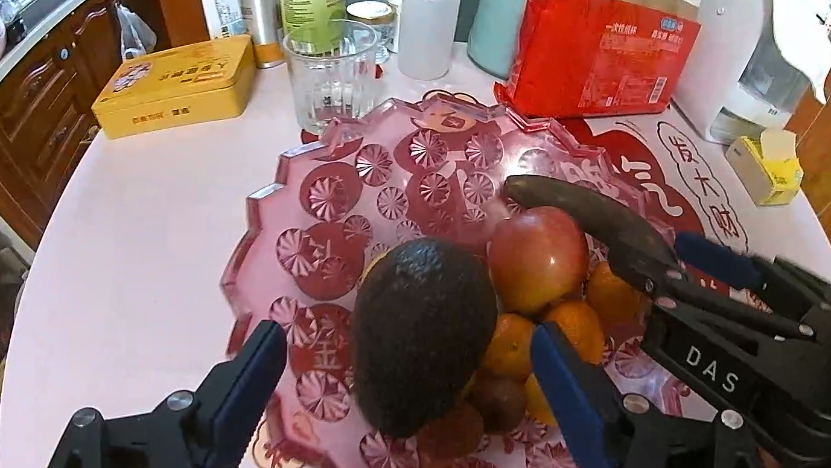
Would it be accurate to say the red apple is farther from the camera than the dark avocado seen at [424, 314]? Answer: yes
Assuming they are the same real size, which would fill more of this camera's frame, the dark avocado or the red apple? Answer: the dark avocado
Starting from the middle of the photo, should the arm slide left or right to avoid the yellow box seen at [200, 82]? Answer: right
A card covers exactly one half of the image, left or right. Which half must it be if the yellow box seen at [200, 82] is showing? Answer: right
